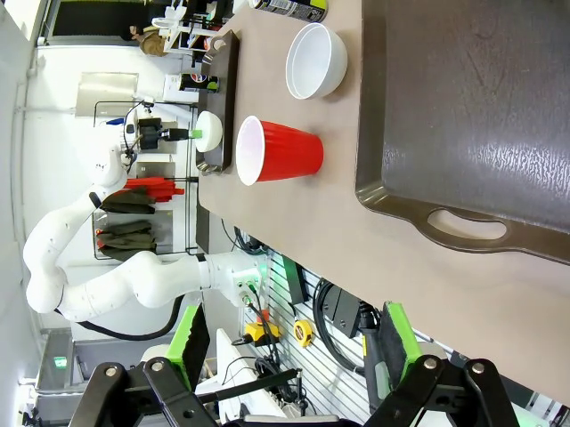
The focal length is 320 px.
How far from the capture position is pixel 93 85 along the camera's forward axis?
365.7cm

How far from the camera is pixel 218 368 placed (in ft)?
4.139

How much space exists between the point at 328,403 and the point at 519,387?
51.7 centimetres

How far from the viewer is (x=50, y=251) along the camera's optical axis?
2.389ft

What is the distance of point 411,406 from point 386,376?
0.521 m

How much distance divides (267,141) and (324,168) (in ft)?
0.357

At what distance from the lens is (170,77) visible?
3776 millimetres

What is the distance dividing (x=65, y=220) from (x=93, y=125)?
150.73 inches

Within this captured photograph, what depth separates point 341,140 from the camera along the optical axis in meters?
0.435

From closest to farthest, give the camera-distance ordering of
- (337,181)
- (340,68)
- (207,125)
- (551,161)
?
1. (551,161)
2. (340,68)
3. (337,181)
4. (207,125)

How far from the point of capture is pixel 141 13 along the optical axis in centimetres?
379.0

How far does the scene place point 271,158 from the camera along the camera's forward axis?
41.3 cm

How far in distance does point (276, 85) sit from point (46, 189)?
4419mm

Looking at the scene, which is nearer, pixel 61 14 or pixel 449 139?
pixel 449 139

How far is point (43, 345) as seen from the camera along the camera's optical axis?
3.539 m

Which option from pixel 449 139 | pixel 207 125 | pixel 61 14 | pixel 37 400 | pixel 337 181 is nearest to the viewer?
pixel 449 139

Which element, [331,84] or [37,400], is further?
[37,400]

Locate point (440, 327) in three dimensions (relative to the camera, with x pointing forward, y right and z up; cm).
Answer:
(30.1, 16.2, -11.3)

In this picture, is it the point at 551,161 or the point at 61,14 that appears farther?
the point at 61,14

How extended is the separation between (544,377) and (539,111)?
0.744 ft

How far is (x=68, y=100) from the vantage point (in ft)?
11.567

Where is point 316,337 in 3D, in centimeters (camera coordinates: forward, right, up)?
(76.1, 7.6, -28.9)

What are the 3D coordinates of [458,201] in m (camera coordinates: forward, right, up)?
(0.280, 0.165, 0.018)
